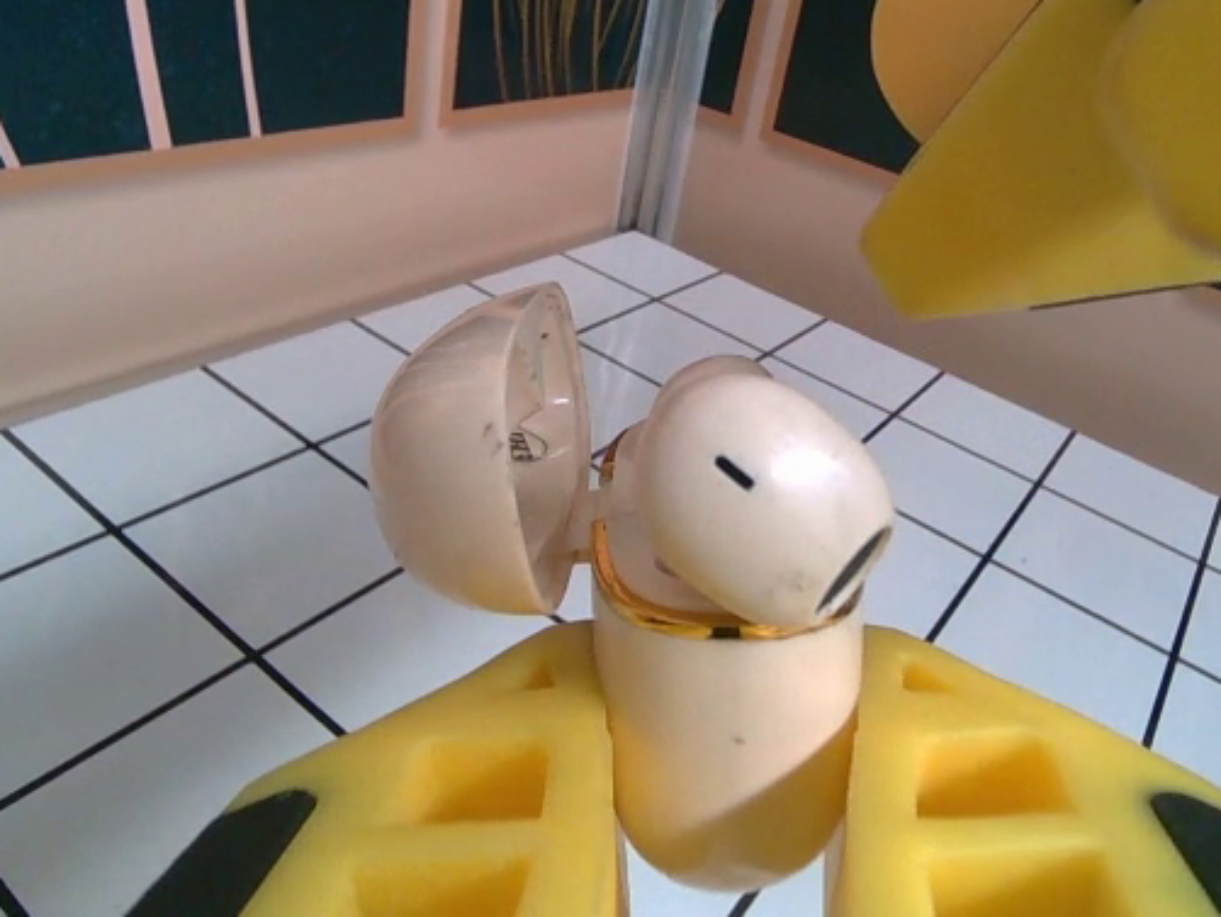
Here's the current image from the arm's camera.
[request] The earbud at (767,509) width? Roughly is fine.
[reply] 0.02 metres
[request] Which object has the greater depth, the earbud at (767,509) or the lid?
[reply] the lid
